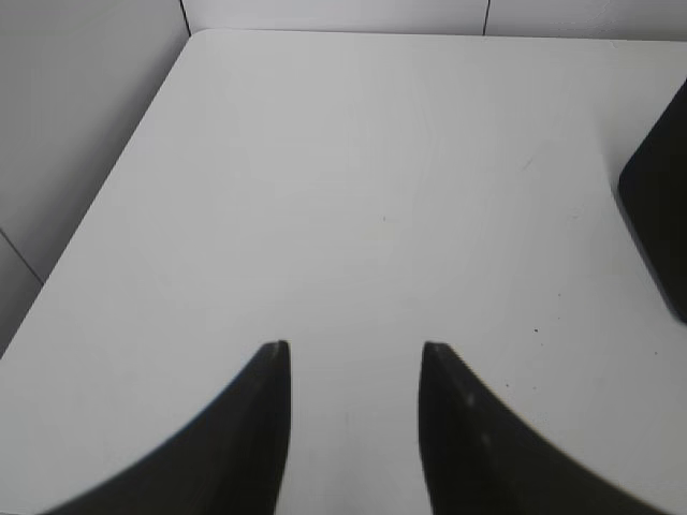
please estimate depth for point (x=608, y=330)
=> 15.5 inches
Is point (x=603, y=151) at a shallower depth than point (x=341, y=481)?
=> nope
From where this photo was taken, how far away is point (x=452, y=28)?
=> 27.1 inches
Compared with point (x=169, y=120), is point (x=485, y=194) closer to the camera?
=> yep
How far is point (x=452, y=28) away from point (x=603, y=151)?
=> 10.6 inches
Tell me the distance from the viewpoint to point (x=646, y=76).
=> 24.7 inches
